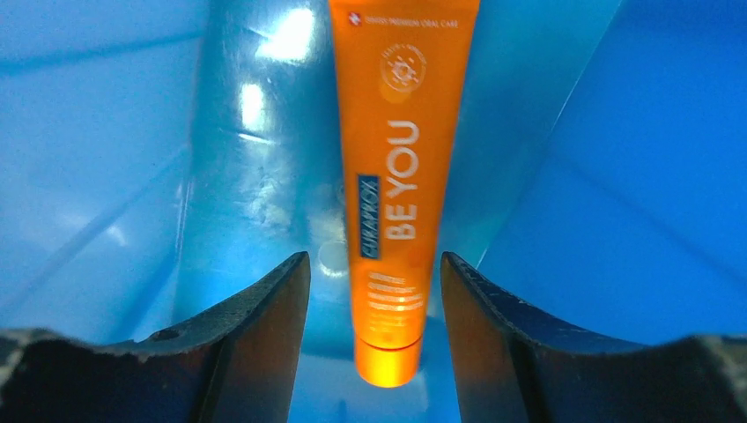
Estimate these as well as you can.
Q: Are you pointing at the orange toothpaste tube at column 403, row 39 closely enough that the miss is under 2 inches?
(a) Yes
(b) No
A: b
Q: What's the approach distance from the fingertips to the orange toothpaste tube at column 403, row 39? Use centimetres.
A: 0.9 centimetres
